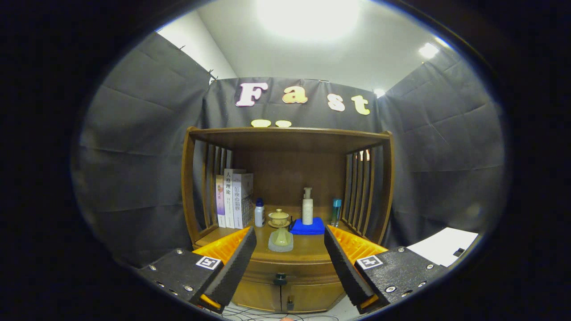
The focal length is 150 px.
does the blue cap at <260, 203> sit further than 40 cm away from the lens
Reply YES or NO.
YES.
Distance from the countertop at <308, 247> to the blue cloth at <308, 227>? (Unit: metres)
0.132 m.
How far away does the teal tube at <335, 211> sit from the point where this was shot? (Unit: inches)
21.9 in.
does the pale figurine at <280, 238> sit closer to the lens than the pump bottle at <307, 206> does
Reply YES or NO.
YES.
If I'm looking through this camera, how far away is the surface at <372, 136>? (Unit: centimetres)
31.8 cm.
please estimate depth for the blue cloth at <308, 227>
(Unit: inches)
20.3 in.
